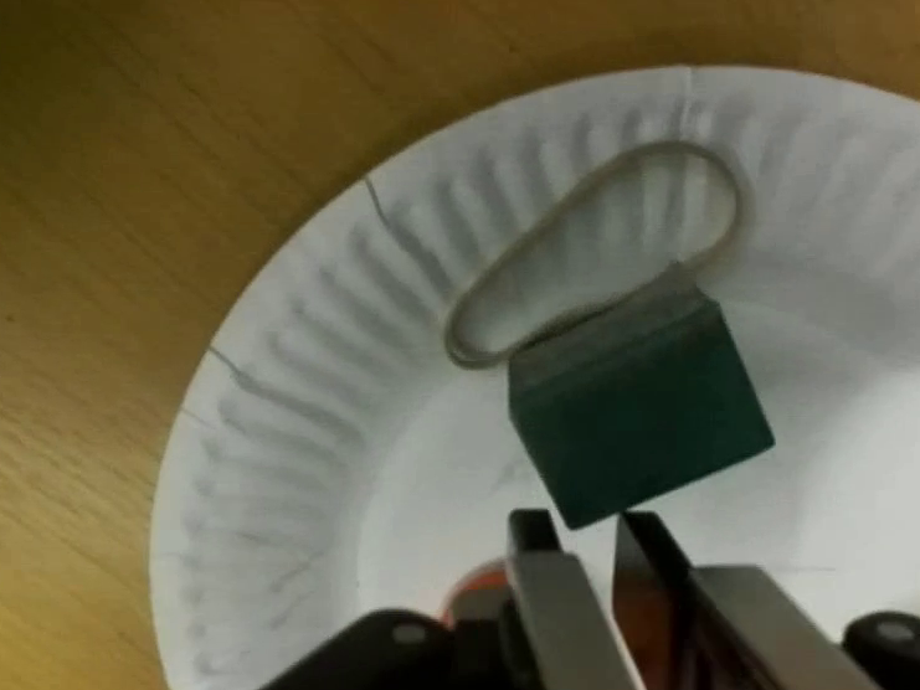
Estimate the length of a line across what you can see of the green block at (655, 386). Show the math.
Actual size: about 3.6 cm
Opposite edges: (524, 443), (736, 352)
Size in pixels = sqrt((736 - 524)^2 + (443 - 352)^2) = 231 px
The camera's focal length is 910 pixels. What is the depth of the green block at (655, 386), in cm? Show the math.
Depth = focal length * actual size / size in pixels = 910 * 3.6 / 231 = 14.2 cm
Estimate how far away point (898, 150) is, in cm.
16.7
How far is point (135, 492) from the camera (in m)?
0.223
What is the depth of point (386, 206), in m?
0.172
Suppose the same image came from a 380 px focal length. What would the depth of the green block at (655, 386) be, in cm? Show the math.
Depth = focal length * actual size / size in pixels = 380 * 3.6 / 231 = 5.9 cm
